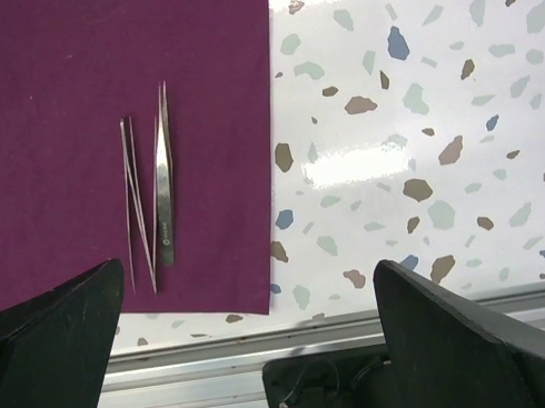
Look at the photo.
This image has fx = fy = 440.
<question>What distance is the cloth seen at column 55, row 35 from the camera at?</question>
<answer>It's roughly 277 millimeters from the lens.</answer>
<question>What's the z-distance of the spot at pixel column 489, row 328 from the camera?</question>
<answer>87 millimeters from the camera.</answer>
<question>How far away from the viewer does the spot at pixel column 111, row 316 sit?</question>
<answer>132 millimeters from the camera.</answer>
<question>depth check: the spot at pixel column 250, row 301 beyond the spot at pixel column 464, row 377? (yes/no)</question>
<answer>Yes.</answer>
<question>Tell me which of the spot at pixel column 398, row 317 and the spot at pixel column 436, row 130 is more distant from the lens.</question>
<answer>That would be the spot at pixel column 436, row 130.</answer>
<question>i need the depth for the spot at pixel column 348, row 235</question>
<answer>The depth is 325 millimeters.</answer>
<question>Please estimate how far the cloth seen at column 55, row 35 lies from the spot at pixel column 489, row 328.</question>
<answer>About 296 millimeters, straight-line.</answer>
